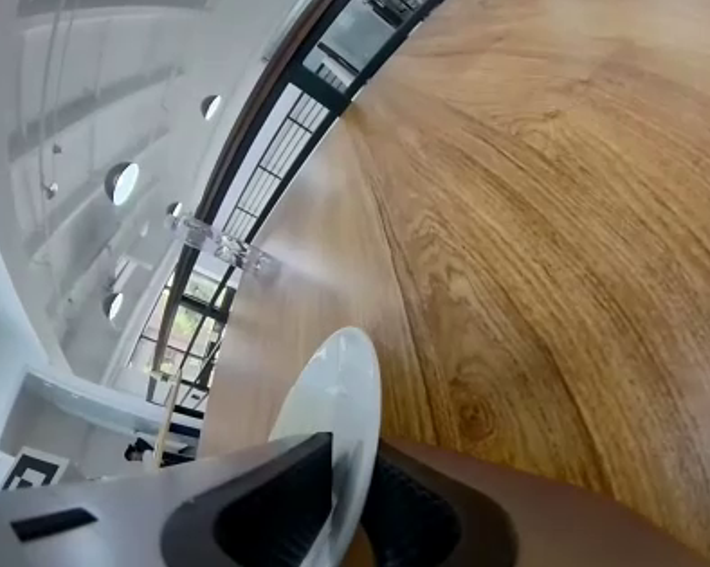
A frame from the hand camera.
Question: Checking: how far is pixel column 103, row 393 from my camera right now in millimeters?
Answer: 2180 millimeters

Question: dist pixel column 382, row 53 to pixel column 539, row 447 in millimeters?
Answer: 873 millimeters

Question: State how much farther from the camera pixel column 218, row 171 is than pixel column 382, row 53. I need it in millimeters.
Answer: 205 millimeters

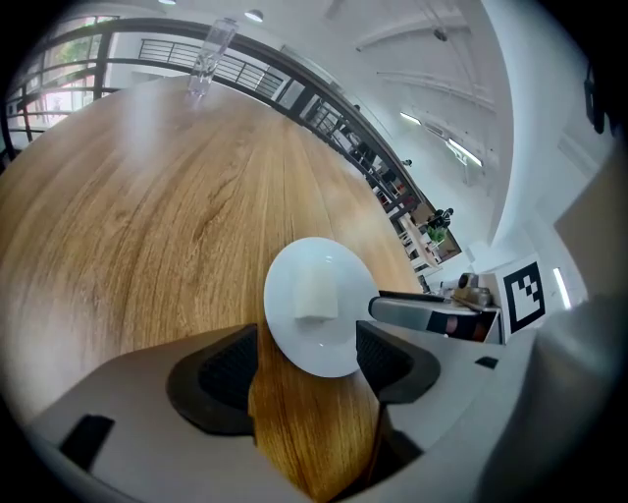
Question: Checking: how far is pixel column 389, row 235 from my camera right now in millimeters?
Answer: 481 millimeters

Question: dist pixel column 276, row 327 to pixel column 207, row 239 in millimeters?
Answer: 94 millimeters

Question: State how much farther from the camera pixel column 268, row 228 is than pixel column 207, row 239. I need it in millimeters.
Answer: 50 millimeters

